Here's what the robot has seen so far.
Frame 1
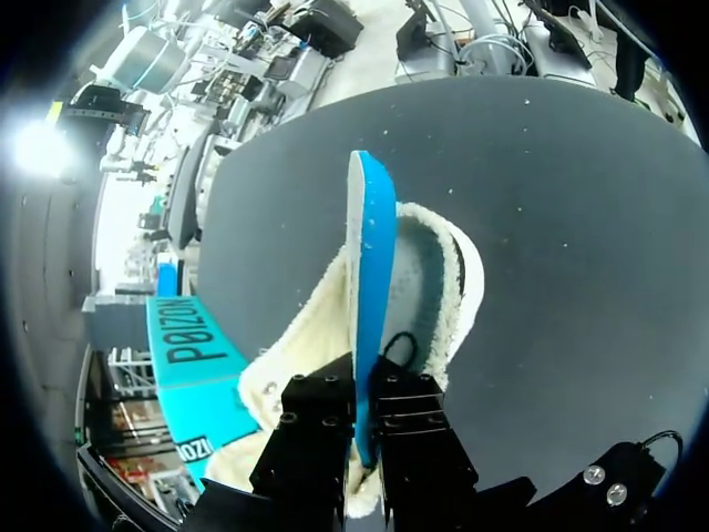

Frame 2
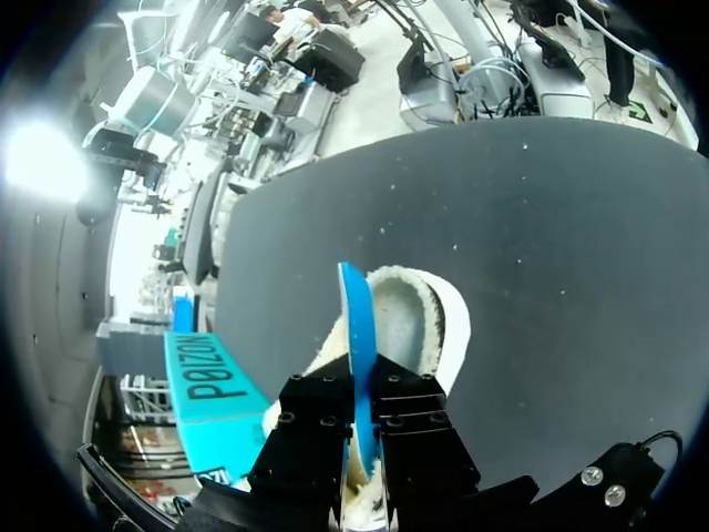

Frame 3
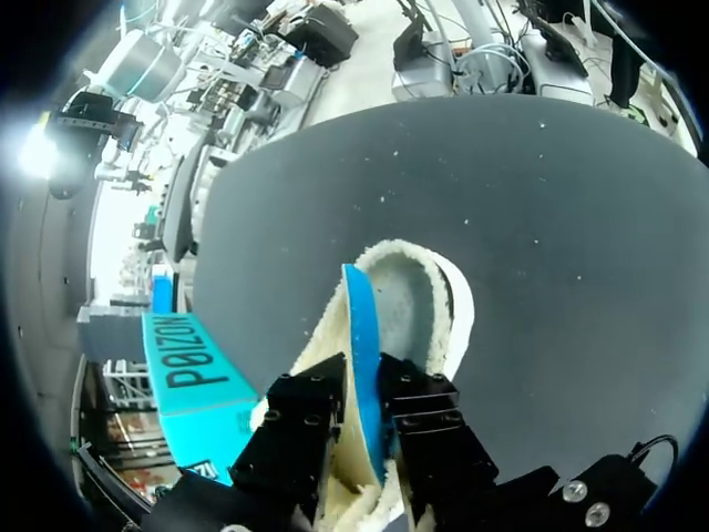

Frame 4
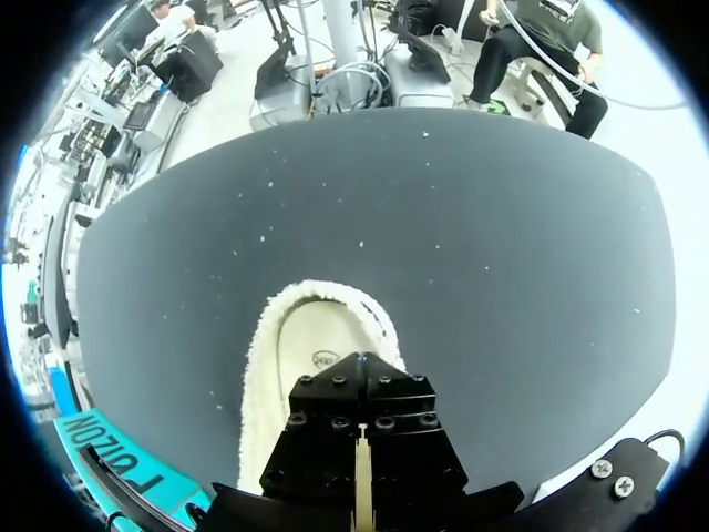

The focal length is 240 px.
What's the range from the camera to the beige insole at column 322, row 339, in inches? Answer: 4.5 in
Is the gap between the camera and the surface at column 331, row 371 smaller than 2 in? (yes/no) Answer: no
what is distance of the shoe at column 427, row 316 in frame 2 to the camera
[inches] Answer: 4.9 in
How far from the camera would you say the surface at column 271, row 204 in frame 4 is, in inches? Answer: 6.3 in
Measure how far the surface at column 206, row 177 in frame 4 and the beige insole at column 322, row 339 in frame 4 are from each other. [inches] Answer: 7.2 in
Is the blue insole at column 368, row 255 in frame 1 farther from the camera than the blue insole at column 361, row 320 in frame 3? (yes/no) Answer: no
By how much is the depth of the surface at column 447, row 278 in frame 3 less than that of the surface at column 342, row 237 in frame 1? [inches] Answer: 3.8 in
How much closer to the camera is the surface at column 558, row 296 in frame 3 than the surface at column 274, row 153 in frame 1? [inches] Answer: 7.8 in
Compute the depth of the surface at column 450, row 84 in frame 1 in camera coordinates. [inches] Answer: 5.6 in
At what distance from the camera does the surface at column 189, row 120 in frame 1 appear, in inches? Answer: 103.3 in
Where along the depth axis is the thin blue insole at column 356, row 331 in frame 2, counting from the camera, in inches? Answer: 4.2 in
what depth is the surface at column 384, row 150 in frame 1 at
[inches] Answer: 7.2 in
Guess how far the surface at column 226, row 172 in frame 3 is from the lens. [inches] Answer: 17.4 in
